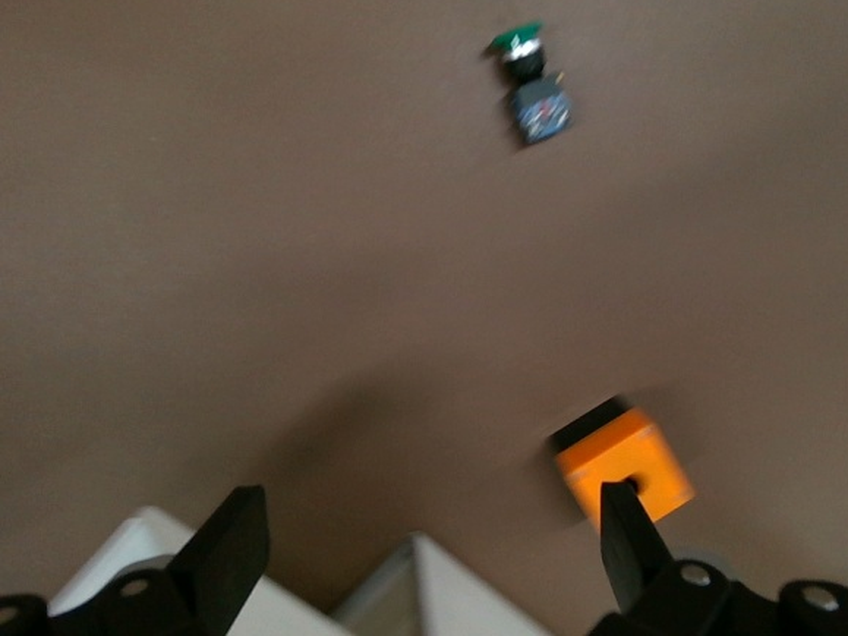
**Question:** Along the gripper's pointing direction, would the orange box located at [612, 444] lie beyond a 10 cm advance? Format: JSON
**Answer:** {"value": true}

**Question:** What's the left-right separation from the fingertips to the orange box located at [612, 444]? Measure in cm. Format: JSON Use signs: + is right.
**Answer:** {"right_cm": 12.2}

